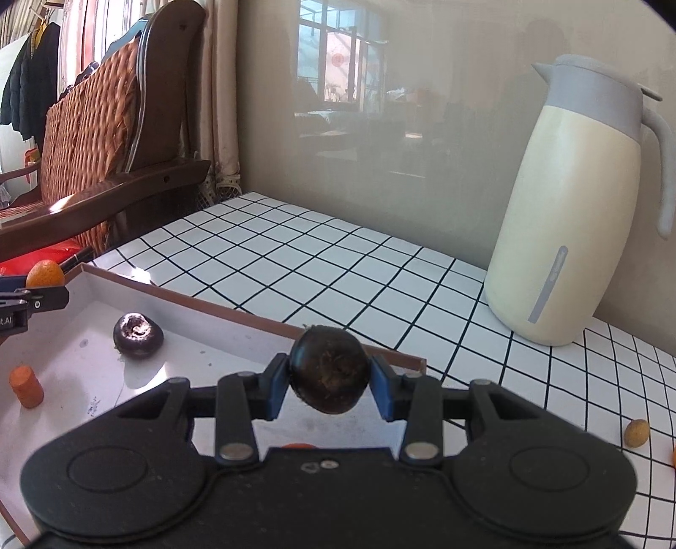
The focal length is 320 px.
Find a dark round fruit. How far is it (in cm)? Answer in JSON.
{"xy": [328, 372], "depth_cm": 12.1}
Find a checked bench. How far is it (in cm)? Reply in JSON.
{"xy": [321, 262], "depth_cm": 35.9}
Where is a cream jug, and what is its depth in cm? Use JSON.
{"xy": [571, 211], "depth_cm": 19.4}
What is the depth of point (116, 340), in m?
0.20
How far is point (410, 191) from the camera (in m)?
0.41
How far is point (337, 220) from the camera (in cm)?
46.0
